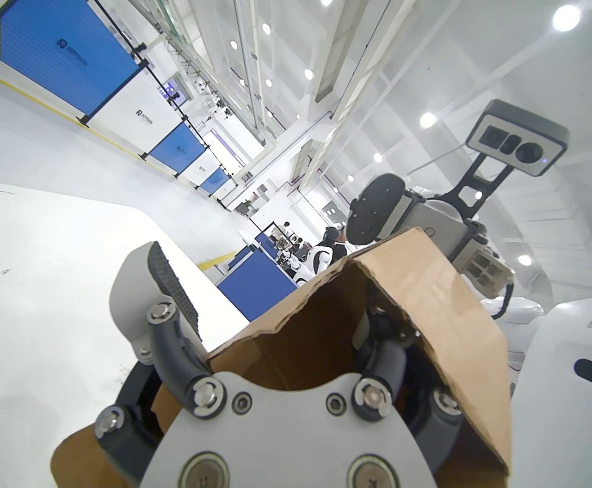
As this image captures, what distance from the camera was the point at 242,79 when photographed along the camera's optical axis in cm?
598.1

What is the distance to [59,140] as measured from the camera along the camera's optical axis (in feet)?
6.248

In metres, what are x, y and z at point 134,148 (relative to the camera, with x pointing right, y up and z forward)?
(-2.639, 1.741, 3.673)

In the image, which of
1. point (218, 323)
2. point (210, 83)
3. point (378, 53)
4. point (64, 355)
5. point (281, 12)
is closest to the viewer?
point (64, 355)

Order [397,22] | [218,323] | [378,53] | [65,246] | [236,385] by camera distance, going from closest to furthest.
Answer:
[236,385]
[65,246]
[218,323]
[397,22]
[378,53]

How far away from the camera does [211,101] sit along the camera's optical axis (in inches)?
229.26

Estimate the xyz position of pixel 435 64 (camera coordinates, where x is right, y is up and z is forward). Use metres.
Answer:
(2.098, 2.639, 2.934)

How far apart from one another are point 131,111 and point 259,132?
3.870 m

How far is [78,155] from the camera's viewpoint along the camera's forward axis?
6.608ft

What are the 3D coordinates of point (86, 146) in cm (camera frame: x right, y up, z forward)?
(-222.8, 114.0, 229.7)

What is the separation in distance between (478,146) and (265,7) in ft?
19.066

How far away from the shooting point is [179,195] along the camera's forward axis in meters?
4.069

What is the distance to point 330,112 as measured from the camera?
17.283 feet

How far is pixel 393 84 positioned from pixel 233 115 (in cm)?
431.5

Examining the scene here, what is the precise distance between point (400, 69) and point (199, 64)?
5055 millimetres

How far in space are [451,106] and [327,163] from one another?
389.4cm

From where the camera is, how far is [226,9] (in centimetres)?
423.7

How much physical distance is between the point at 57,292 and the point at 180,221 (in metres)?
3.234

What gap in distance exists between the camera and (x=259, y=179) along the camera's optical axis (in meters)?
5.981

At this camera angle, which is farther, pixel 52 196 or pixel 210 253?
pixel 210 253

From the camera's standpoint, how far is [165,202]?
3.245 meters

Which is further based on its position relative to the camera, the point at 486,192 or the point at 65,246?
the point at 65,246
